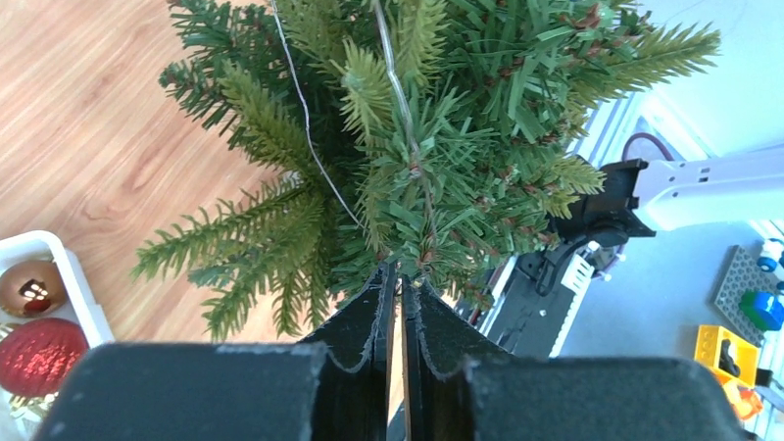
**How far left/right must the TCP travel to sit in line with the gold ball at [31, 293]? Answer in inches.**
Left by 11.5 inches

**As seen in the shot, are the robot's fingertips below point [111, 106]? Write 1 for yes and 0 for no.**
1

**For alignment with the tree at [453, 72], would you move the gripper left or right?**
Right

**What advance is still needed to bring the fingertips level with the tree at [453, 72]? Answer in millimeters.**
34 millimeters

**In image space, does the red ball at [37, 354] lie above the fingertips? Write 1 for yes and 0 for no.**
0

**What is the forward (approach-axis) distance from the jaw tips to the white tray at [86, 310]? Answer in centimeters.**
7.1 centimeters

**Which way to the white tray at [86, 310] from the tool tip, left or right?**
Left

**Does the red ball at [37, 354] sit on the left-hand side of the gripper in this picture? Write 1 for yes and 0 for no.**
1

